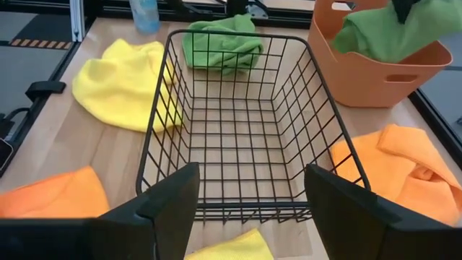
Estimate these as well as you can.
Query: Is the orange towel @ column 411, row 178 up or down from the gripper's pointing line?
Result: It's down.
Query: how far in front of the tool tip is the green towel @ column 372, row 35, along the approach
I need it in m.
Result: Close to 0.327 m.
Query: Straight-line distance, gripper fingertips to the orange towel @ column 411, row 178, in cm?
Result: Something like 34.1 cm.
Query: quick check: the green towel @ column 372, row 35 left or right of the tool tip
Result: From what I can see, right.
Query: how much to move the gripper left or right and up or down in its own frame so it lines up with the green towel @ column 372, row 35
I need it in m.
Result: It's 0.225 m to the right and 0.068 m up in the gripper's frame.
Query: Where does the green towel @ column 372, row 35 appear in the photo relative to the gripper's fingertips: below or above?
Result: In the photo, the green towel @ column 372, row 35 is above the gripper's fingertips.
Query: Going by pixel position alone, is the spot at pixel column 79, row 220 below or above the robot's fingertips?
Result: The spot at pixel column 79, row 220 appears below the robot's fingertips in the image.
